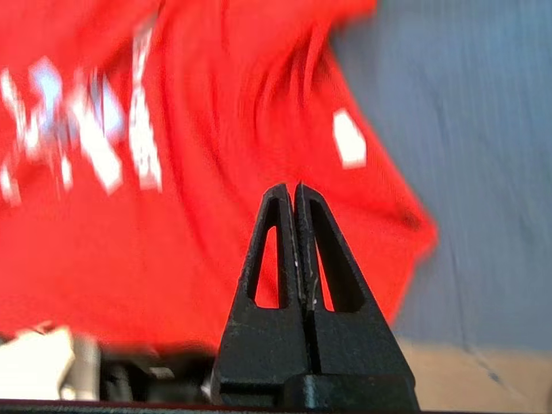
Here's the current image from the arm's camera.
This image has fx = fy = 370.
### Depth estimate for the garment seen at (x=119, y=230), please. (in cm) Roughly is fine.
30cm

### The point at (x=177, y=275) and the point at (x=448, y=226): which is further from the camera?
the point at (x=177, y=275)

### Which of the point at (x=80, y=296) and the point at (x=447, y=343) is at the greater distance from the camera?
the point at (x=80, y=296)

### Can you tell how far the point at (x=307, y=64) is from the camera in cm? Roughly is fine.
25cm

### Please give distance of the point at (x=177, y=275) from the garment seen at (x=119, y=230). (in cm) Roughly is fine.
6cm

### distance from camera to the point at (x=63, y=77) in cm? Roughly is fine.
29cm

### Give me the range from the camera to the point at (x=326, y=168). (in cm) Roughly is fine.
26cm

